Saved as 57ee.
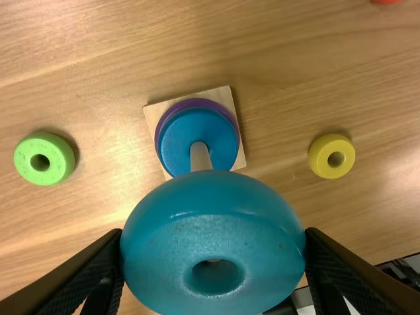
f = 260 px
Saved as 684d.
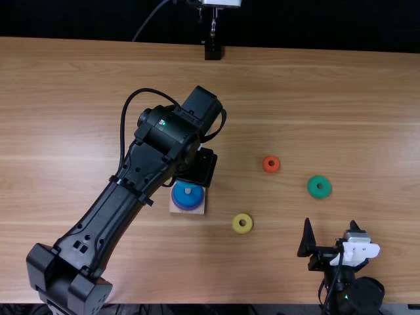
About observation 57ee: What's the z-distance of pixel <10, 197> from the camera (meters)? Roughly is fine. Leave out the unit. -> 0.27
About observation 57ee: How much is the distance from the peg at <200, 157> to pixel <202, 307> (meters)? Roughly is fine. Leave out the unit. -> 0.10
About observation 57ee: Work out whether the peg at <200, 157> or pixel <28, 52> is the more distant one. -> pixel <28, 52>
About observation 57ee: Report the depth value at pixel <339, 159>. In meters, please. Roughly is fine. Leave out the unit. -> 0.28
